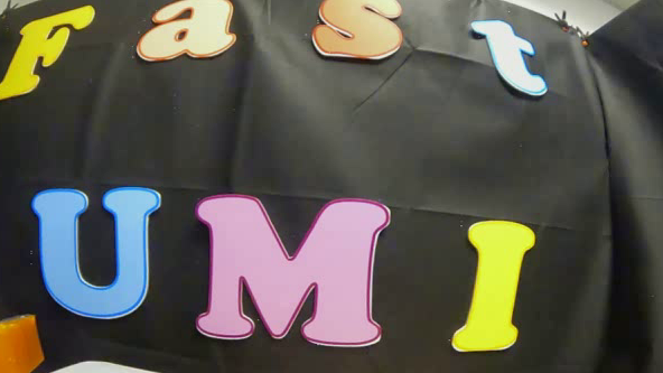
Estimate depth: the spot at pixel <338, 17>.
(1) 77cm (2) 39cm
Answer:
(1) 77cm
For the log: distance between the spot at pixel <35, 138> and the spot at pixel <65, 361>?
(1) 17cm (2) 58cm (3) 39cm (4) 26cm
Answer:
(2) 58cm
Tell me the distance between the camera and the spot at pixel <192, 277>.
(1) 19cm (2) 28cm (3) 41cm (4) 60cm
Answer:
(4) 60cm
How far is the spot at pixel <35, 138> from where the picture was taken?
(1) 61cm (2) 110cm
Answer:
(1) 61cm
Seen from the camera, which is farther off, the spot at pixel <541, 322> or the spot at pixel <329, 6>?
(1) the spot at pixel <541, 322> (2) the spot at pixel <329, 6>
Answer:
(2) the spot at pixel <329, 6>
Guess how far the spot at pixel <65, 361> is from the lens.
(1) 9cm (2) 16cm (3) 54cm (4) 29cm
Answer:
(3) 54cm
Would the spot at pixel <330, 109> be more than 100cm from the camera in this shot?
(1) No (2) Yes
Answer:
(1) No
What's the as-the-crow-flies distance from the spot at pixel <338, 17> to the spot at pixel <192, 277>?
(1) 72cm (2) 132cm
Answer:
(1) 72cm
